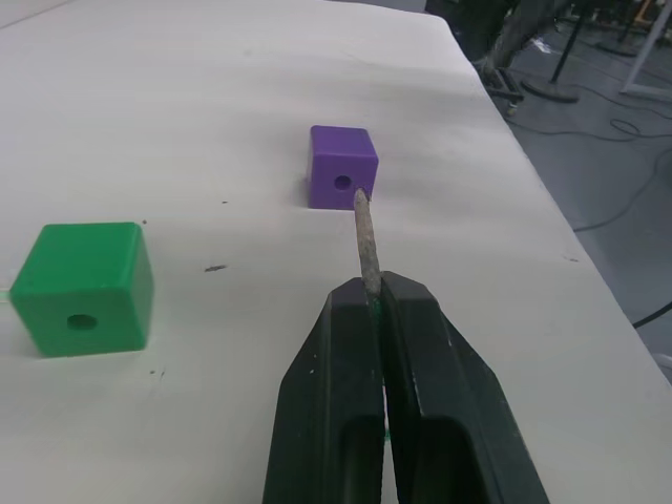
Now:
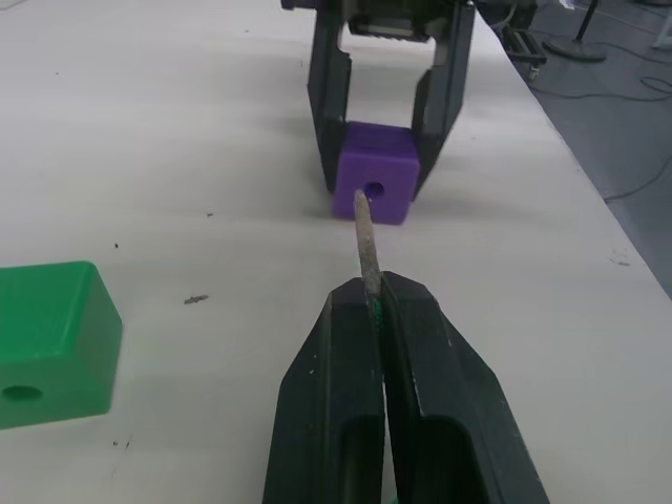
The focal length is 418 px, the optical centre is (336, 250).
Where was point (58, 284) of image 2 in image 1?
[113, 238]
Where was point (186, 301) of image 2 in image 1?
[206, 269]
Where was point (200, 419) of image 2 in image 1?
[221, 357]
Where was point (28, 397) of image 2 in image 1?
[86, 327]
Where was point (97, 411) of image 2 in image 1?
[136, 346]
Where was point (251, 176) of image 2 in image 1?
[259, 174]
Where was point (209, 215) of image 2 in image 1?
[224, 202]
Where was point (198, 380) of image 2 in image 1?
[219, 329]
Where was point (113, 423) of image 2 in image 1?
[149, 357]
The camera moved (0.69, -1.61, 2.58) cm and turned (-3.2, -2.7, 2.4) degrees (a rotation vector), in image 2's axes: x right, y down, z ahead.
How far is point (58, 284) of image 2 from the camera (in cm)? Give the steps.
Match in image 1: (113, 238)
Lens distortion: small
Without the rotation = (113, 238) rotated by (3.2, 2.7, -2.4) degrees = (136, 224)
Disparity in x = 136 - 58 = 78 px
Pixels from centre = 136 - 336 = -200 px
Depth = (focal length · move right - pixels from centre · move ahead) / disparity = (418 · 0.69 - (-200) · 2.58) / 78 = (288.42 - (-516)) / 78 = 804.42 / 78 = 10.3 cm
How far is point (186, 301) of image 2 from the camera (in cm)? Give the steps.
Match in image 1: (206, 269)
Lens distortion: small
Without the rotation = (206, 269) rotated by (3.2, 2.7, -2.4) degrees = (228, 250)
Disparity in y = 250 - 301 = -51 px
Pixels from centre = 250 - 250 = 0 px
Depth = (focal length · move down - pixels from centre · move ahead) / disparity = (418 · (-1.61) - 0 · 2.58) / (-51) = (-672.98 - 0) / (-51) = -672.98 / (-51) = 13.2 cm
